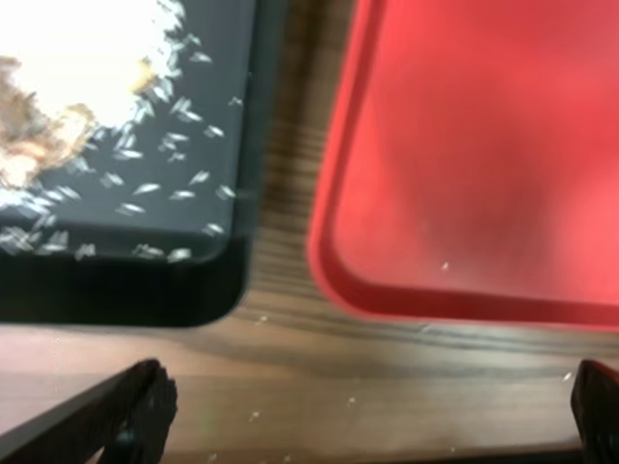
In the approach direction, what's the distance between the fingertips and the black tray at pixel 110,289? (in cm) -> 7.9 centimeters
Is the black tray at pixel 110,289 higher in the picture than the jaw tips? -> Yes
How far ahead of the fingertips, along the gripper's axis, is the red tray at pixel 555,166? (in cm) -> 15.7 centimeters
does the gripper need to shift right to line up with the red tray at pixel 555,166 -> Yes
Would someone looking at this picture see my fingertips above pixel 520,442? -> Yes
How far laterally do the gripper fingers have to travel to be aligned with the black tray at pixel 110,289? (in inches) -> 4.4 inches to the left
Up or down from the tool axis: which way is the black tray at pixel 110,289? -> Down
